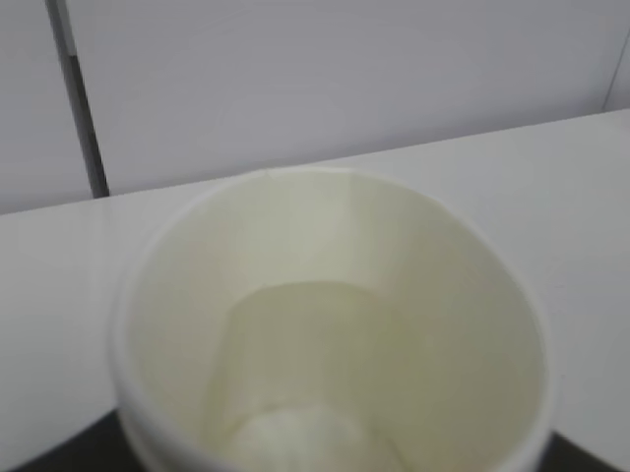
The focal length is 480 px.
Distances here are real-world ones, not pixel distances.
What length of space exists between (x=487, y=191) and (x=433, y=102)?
3.77 inches

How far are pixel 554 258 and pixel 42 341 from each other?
1.024ft

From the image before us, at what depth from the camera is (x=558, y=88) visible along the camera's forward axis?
0.455 meters

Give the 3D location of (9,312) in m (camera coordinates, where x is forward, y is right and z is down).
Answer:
(0.274, -0.174, 0.051)

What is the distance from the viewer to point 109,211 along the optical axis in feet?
1.145

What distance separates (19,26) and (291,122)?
186 millimetres

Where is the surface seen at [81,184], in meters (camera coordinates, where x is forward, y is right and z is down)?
(0.350, -0.171, -0.027)

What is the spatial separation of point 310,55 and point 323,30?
0.019 meters

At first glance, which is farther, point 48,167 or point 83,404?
point 48,167

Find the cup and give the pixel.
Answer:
(336, 325)

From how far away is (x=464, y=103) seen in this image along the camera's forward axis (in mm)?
430

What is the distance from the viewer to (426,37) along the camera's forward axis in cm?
38.2

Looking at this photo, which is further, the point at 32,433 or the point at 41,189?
the point at 41,189

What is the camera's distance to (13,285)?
0.946 ft

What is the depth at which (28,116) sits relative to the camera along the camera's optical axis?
311mm

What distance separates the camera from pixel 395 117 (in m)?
0.415

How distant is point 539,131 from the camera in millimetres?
443

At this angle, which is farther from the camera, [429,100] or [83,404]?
[429,100]
